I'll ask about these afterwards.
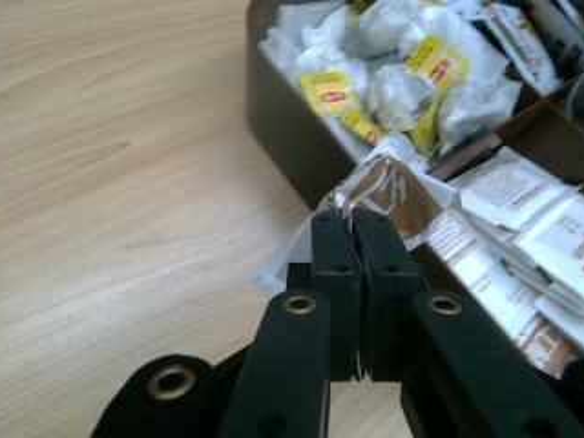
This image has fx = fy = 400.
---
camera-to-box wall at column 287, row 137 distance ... 19.9 cm.
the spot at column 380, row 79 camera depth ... 19.0 cm.
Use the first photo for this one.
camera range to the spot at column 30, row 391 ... 16.4 cm.
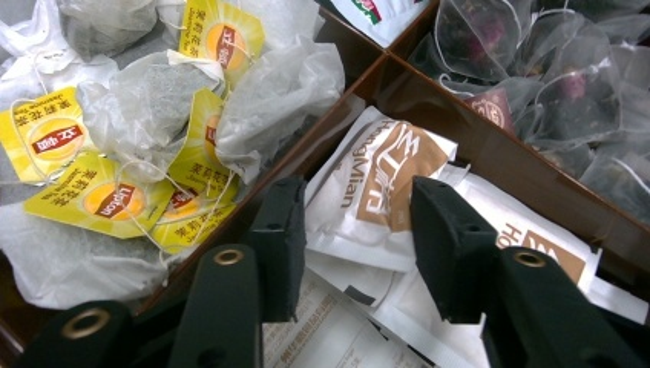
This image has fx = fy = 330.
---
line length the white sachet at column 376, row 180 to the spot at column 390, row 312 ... 4.0 cm.
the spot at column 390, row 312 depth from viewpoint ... 9.9 cm.
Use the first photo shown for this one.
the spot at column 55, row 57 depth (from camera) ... 24.0 cm.
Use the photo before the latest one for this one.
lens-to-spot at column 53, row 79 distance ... 23.3 cm.
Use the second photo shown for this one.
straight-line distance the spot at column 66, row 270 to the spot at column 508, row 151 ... 13.5 cm.
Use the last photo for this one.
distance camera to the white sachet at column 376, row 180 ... 10.3 cm.
